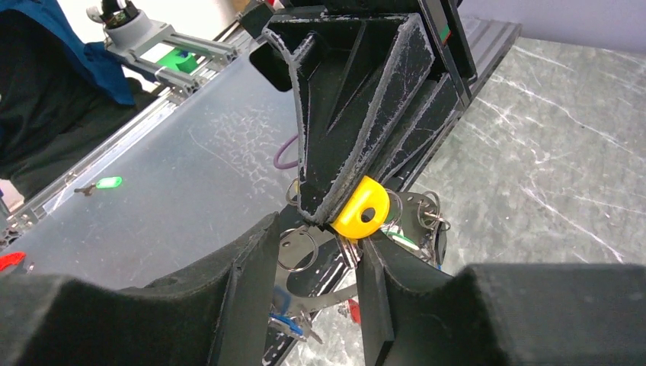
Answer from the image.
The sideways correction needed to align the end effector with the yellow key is 0.020 metres right.
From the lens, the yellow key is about 0.115 metres away.
